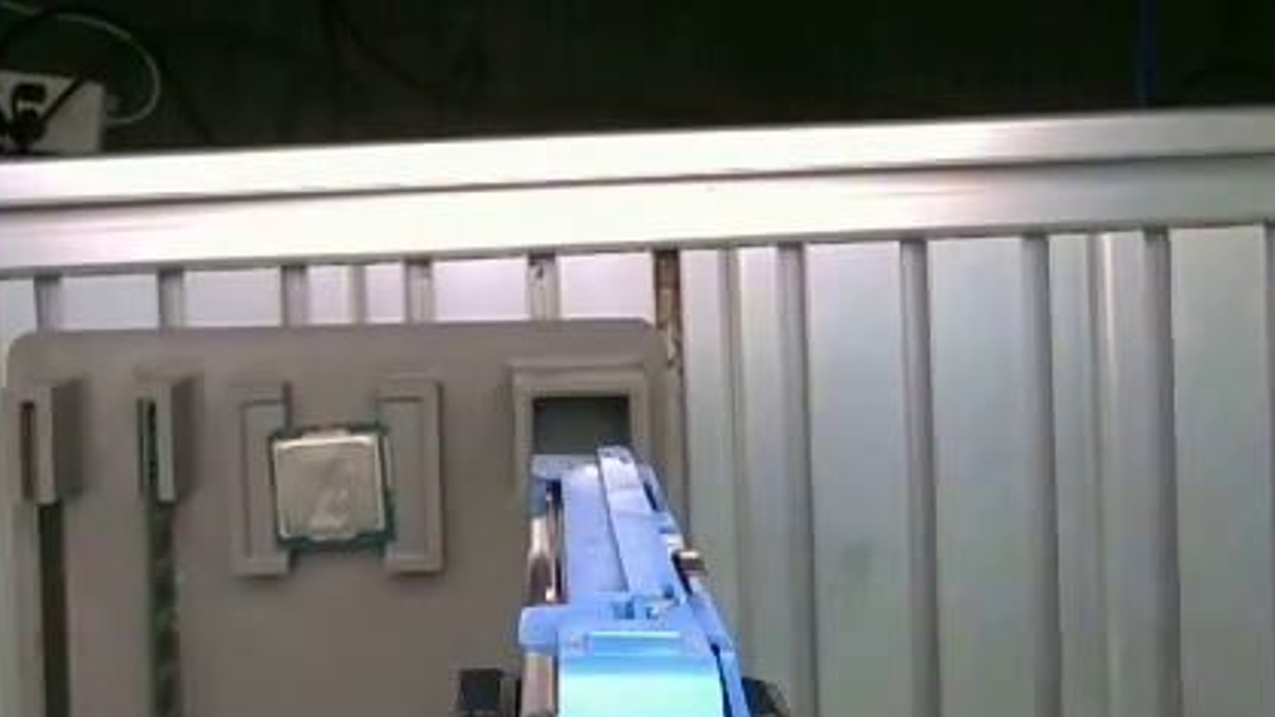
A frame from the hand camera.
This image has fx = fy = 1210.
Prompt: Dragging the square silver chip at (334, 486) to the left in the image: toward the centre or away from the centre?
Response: away from the centre

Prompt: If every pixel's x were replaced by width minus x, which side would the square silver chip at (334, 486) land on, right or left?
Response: right

